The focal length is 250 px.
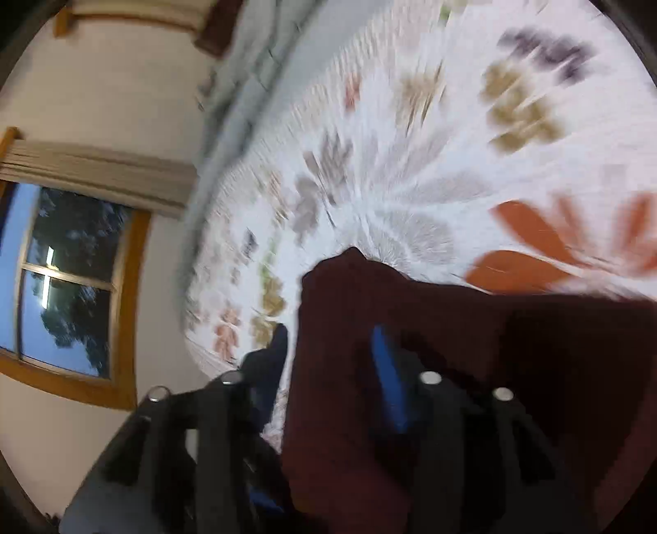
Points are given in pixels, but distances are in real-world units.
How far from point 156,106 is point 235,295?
198.0 centimetres

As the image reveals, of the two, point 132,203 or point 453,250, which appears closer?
point 453,250

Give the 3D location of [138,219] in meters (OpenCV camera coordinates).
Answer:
(-1.301, -0.336, 1.317)

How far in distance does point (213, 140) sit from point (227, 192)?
17.55 inches

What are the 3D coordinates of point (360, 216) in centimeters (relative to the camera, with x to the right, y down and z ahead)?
(3.0, -5.3, 24.5)

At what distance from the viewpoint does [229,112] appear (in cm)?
92.3

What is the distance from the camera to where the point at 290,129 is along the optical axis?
52.5 cm

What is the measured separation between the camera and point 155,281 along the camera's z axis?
1.37 meters

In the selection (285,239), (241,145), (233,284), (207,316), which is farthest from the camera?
(241,145)

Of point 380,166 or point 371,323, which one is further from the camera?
point 380,166

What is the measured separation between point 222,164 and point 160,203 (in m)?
0.85

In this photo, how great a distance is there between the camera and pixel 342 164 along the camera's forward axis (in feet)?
0.96

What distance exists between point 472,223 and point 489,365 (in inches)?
3.59

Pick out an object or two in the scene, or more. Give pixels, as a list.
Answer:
- window (66, 279)

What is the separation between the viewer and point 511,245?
12.2 centimetres

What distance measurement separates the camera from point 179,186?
4.595 ft

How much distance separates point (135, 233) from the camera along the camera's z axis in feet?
4.28

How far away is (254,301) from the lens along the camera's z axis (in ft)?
1.48
